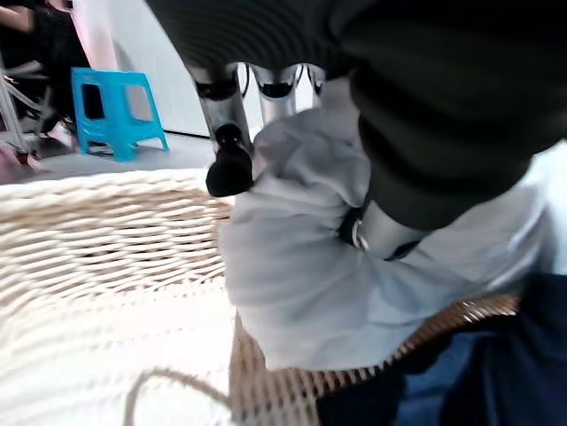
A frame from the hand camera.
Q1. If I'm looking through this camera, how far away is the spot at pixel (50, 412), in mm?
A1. 124

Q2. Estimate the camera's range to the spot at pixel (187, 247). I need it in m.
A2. 0.193

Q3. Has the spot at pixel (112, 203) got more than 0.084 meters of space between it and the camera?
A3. yes

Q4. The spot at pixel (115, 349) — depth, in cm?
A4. 15.3

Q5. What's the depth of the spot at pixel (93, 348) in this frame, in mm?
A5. 152

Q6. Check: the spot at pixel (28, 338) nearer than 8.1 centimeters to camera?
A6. no

